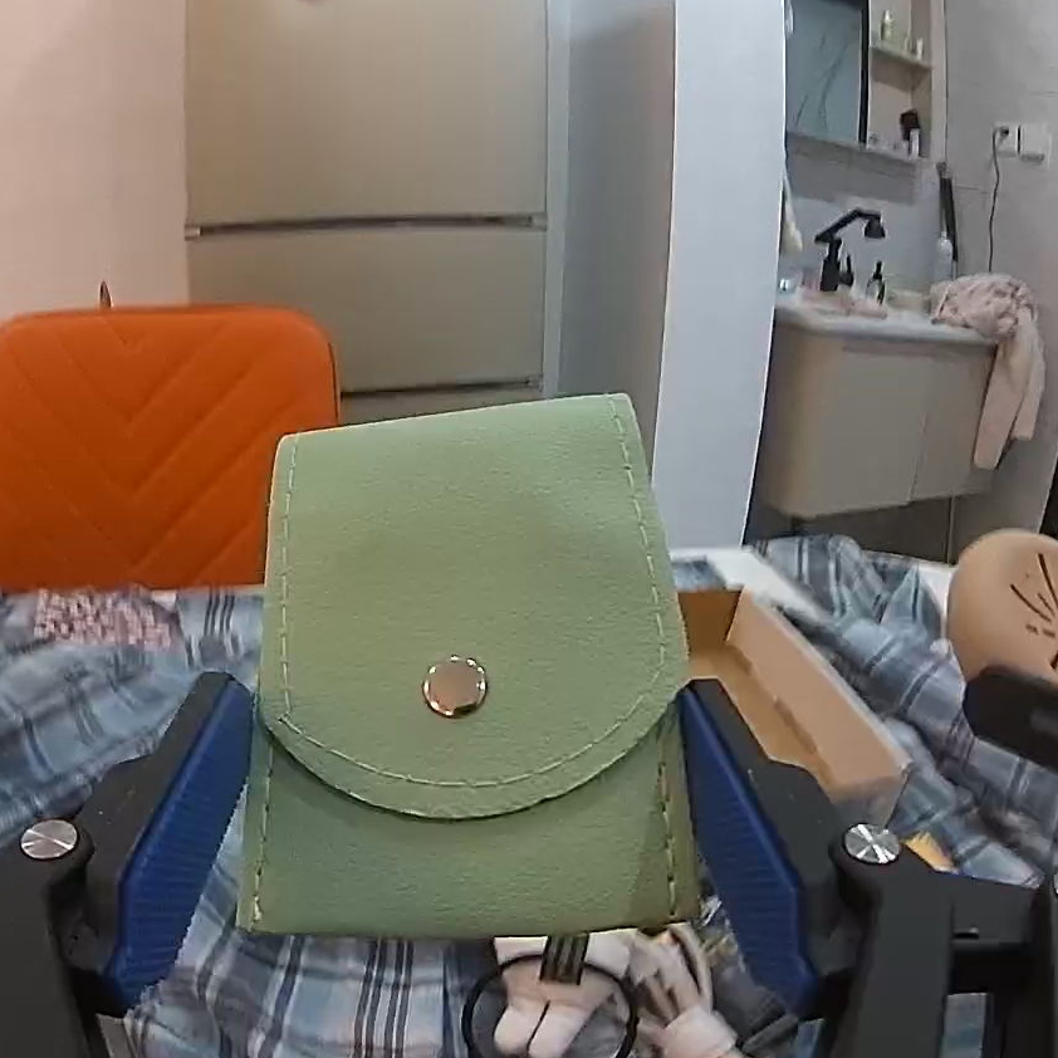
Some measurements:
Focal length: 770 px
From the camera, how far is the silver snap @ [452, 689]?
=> 4 inches
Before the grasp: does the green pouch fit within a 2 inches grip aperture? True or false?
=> false
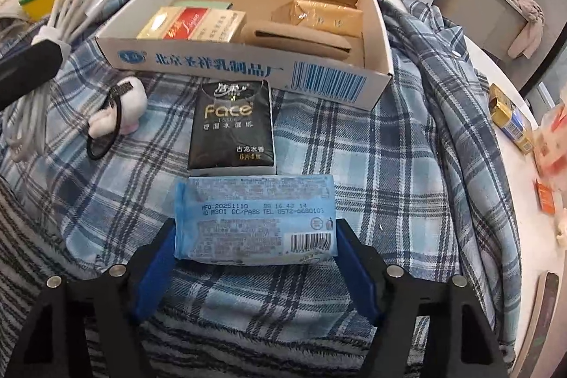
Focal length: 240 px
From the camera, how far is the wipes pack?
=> 4 inches
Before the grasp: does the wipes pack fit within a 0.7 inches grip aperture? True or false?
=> false
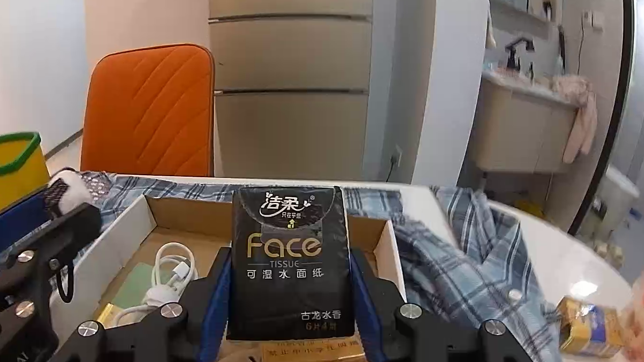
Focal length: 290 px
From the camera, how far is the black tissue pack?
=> 4 inches
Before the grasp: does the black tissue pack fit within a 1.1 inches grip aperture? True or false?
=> false
